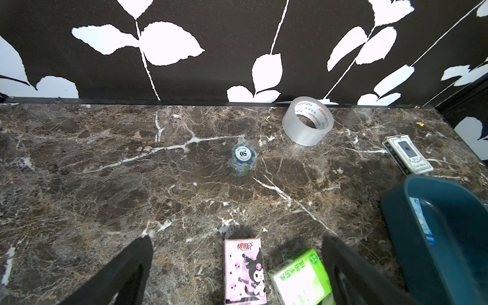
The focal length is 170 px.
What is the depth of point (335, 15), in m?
0.307
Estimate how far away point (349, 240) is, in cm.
29.4
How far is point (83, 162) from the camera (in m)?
0.279
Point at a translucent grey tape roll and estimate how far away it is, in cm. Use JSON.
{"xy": [305, 106], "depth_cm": 40.2}
